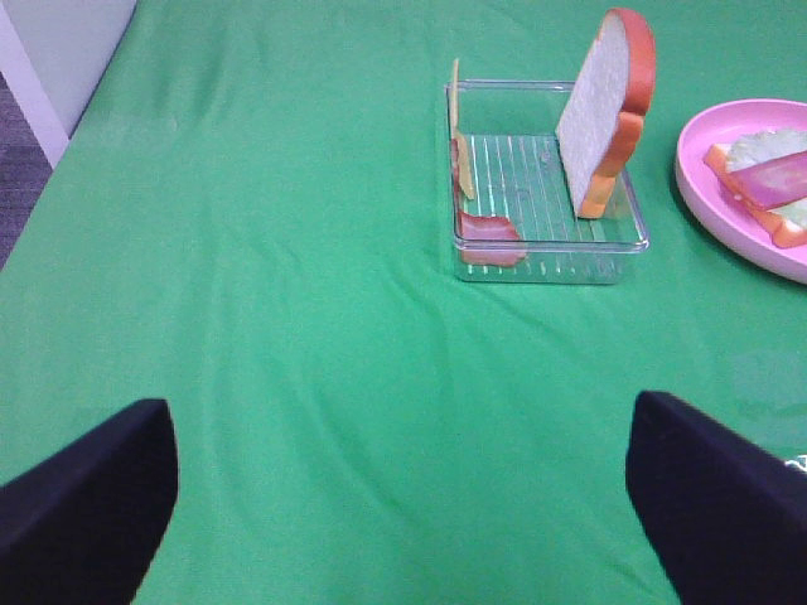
[INFO] the green cloth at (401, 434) distance (gripper tips): 271mm
[INFO] the bread slice at (600, 125) distance (gripper tips): 399mm
